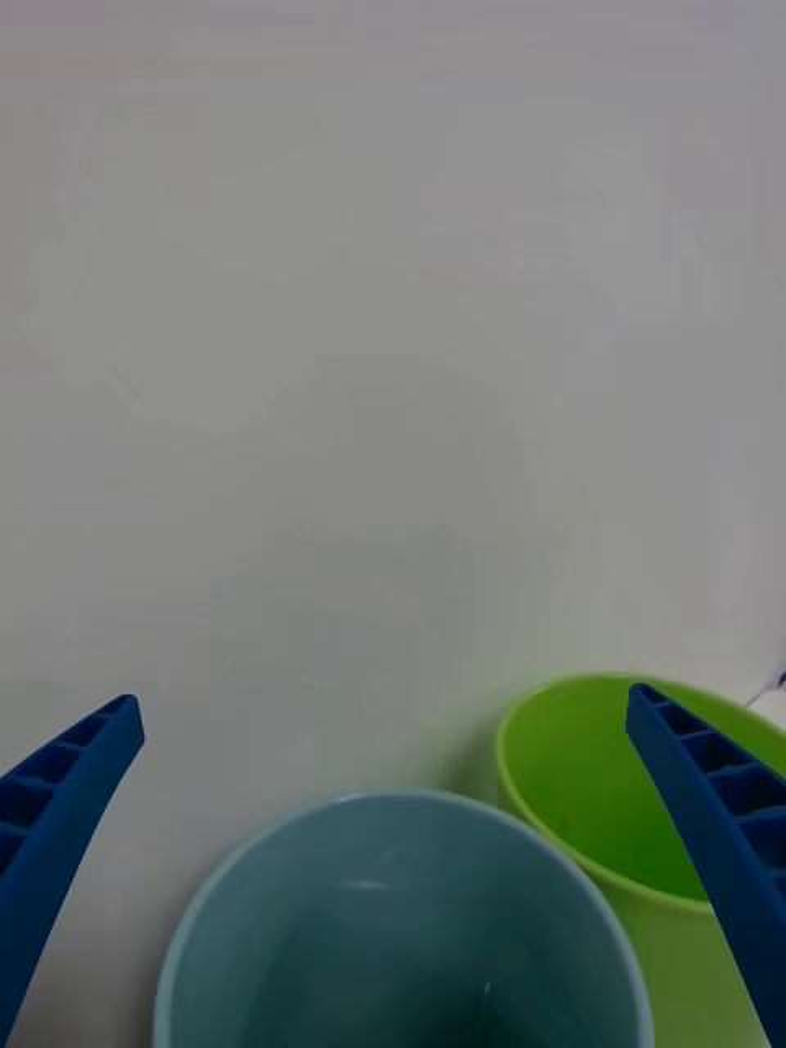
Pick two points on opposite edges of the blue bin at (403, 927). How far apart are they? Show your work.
Physical span: about 16.4 cm
Edge pixels: (182, 920), (616, 920)
Span in the image = 616 - 182 = 434 px
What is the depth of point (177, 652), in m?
0.241
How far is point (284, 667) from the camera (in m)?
0.275
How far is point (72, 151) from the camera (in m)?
0.180
